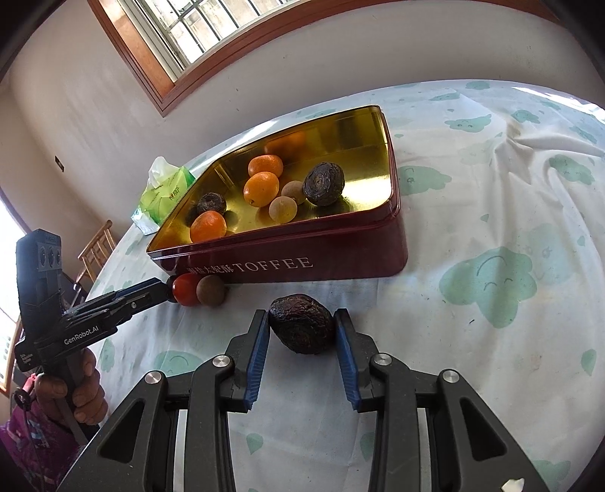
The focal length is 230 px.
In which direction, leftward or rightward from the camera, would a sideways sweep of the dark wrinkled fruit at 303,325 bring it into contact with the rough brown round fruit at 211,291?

Leftward

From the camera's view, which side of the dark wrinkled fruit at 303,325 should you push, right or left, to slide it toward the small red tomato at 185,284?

Right

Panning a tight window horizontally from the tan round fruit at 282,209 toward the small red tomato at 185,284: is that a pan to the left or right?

Left

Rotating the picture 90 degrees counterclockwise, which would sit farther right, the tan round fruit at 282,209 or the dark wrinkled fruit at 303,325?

The dark wrinkled fruit

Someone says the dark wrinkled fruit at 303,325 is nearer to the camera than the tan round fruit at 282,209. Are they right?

Yes

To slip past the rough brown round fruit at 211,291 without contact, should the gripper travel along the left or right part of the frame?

Right

